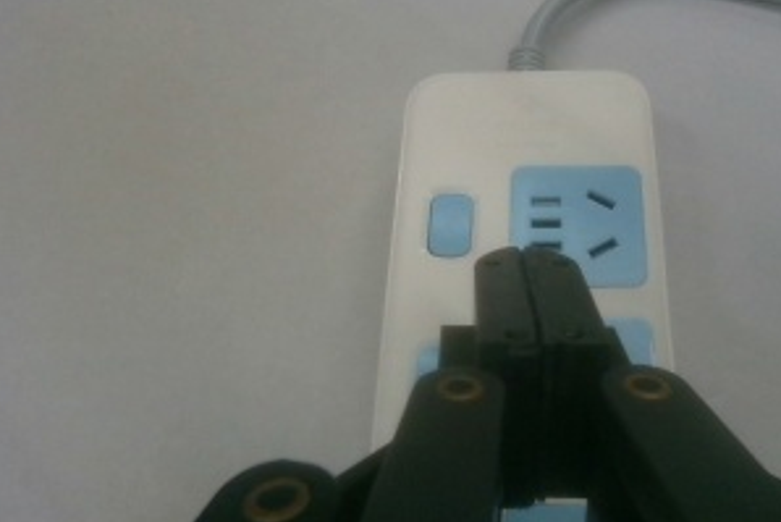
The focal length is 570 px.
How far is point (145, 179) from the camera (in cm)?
19.5
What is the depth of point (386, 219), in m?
0.184
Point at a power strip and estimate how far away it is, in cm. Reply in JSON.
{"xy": [528, 169], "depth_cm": 15.4}
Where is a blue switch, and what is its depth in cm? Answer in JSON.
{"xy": [449, 208], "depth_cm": 15.1}
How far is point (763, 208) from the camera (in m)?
0.176
